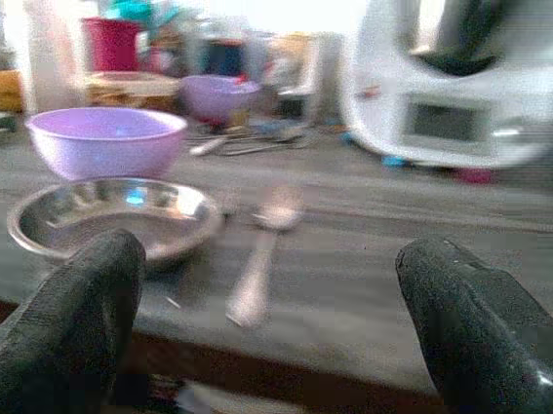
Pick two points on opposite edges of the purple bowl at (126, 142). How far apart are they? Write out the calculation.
Actual size ≈ 12.8 cm
Endpoints: (35, 144), (183, 141)
Size in the image = √((183 - 35)² + (144 - 141)²) = 148 px
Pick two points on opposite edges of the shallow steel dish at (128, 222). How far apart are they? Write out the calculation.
Actual size ≈ 13.5 cm
Endpoints: (10, 214), (217, 229)
Size in the image = √((217 - 10)² + (229 - 214)²) = 208 px
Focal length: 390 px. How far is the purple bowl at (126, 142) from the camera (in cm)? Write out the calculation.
Depth = focal length · actual size / size in the image = 390 · 12.8 / 148 = 33.7 cm
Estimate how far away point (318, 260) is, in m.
0.285
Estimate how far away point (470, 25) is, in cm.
51.6
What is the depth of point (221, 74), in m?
0.773
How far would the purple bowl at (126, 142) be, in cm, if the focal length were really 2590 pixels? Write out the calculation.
Depth = focal length · actual size / size in the image = 2590 · 12.8 / 148 = 224.0 cm
